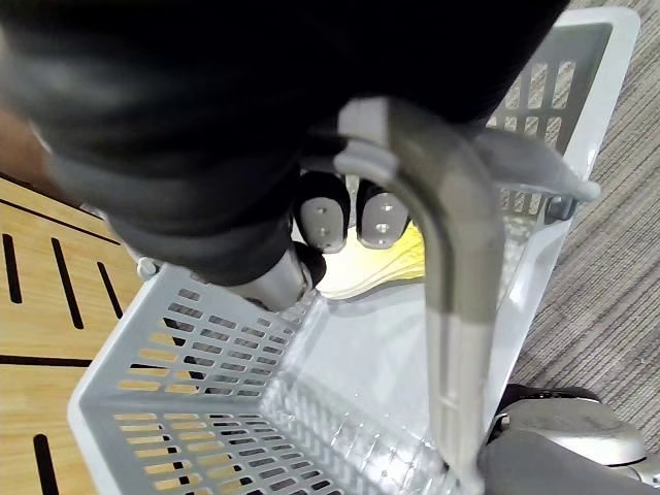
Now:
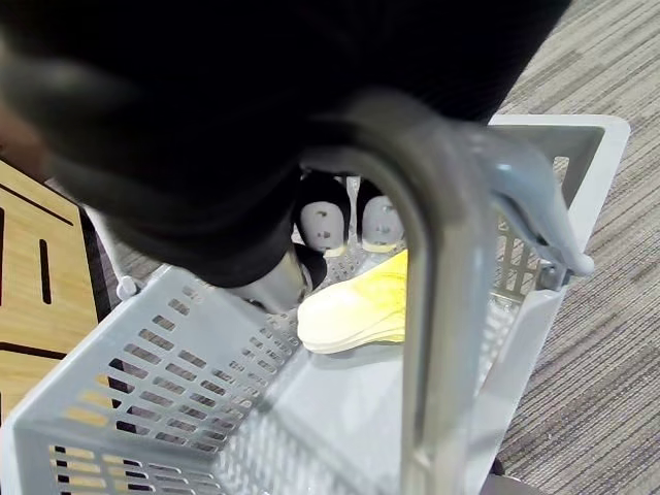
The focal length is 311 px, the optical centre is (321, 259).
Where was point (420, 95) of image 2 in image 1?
on the gripper
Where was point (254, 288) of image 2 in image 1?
on the gripper
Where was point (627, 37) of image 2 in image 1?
out of view
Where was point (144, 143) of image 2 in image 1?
on the gripper
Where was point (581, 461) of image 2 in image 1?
out of view
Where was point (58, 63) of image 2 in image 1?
on the gripper
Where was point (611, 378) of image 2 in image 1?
out of view
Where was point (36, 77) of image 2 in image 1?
on the gripper
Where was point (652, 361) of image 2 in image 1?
out of view
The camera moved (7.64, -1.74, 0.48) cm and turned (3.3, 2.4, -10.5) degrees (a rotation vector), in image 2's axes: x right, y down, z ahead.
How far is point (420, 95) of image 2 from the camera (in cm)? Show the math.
In image 1: it moves with the camera, so can't triangulate
Depth ≈ 5.8 cm
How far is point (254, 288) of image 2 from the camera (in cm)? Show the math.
In image 1: it moves with the camera, so can't triangulate
Depth ≈ 9.4 cm
